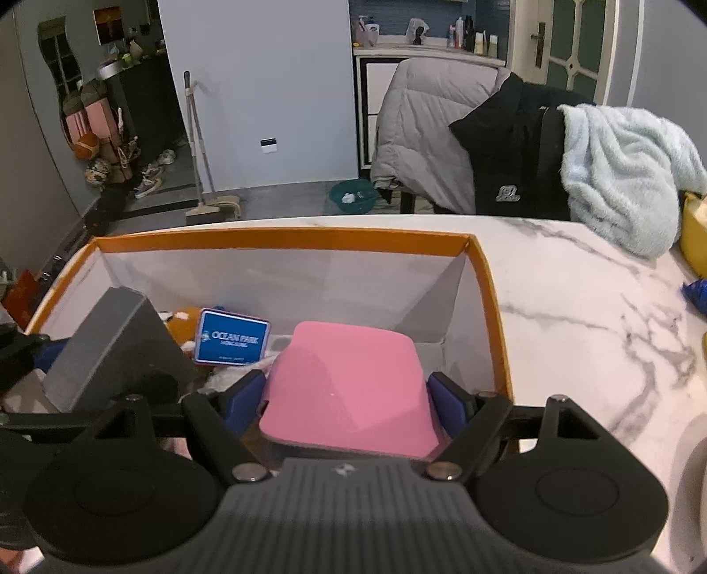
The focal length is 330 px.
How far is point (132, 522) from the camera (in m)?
0.036
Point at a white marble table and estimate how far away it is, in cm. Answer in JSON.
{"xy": [574, 310], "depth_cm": 28.7}
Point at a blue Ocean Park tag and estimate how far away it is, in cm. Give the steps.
Pixel: (233, 337)
Edge pixels: (226, 365), (236, 314)
Span in the image = sqrt((236 - 226)^2 + (365 - 314)^2) = 52 px
Real span ≈ 3.7 cm
Depth = focal length * real span / span in the image = 330 * 3.7 / 52 = 23.5 cm
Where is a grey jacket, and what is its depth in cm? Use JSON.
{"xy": [420, 132], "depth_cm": 65.8}
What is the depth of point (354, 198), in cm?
170.6
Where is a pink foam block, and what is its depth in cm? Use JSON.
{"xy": [349, 383], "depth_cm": 12.9}
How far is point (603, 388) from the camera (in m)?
0.226
